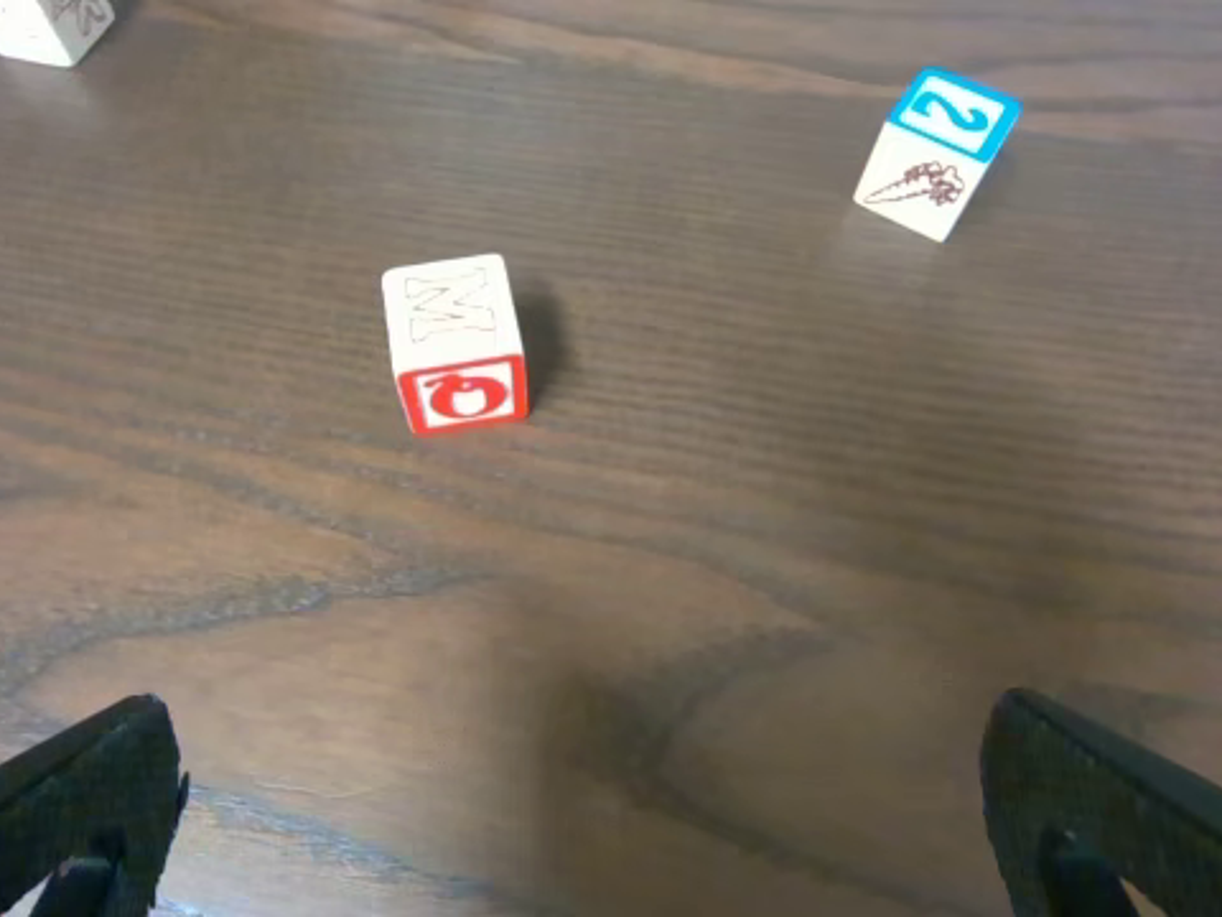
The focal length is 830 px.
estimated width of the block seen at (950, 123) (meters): 0.030
